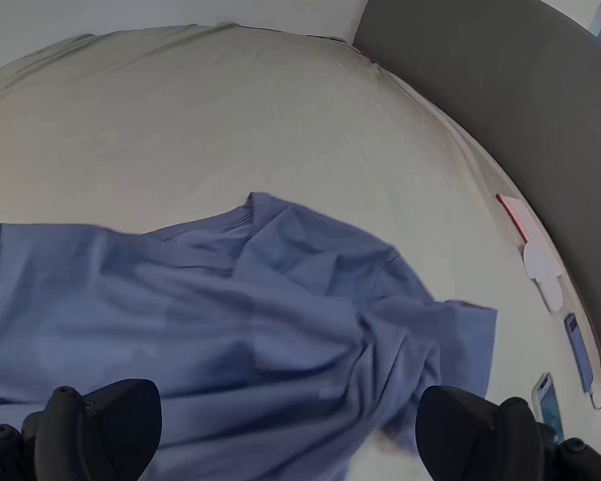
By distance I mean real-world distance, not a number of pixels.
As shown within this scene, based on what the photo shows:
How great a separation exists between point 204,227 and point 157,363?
0.11 metres

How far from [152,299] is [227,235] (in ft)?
0.26

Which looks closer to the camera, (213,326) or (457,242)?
(213,326)

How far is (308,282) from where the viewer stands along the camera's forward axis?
201 millimetres

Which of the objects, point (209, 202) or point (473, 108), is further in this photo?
point (473, 108)

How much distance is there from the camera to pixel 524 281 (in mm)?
305

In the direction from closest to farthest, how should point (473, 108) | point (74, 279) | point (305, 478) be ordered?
point (305, 478)
point (74, 279)
point (473, 108)

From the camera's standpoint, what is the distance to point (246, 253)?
19.9cm

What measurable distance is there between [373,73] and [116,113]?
0.69 m

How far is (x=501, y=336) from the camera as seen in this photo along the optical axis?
234mm

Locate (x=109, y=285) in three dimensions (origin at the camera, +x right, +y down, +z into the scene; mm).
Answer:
(-140, 30, 159)

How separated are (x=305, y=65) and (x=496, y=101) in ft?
1.62

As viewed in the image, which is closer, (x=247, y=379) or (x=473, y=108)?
(x=247, y=379)

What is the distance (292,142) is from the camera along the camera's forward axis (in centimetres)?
32.4

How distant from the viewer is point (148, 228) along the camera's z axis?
0.658 feet

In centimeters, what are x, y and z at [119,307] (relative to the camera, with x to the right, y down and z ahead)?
(-12.8, 4.5, 15.4)

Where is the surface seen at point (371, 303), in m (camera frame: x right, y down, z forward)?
(0.057, 0.050, 0.202)

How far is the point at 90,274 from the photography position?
0.16 meters

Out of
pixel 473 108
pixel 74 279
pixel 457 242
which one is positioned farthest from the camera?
pixel 473 108

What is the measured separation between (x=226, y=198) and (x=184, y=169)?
2.40 inches

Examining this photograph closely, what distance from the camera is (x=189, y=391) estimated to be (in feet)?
0.45

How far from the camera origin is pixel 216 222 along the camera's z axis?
217 millimetres

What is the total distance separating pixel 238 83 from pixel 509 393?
0.59 m
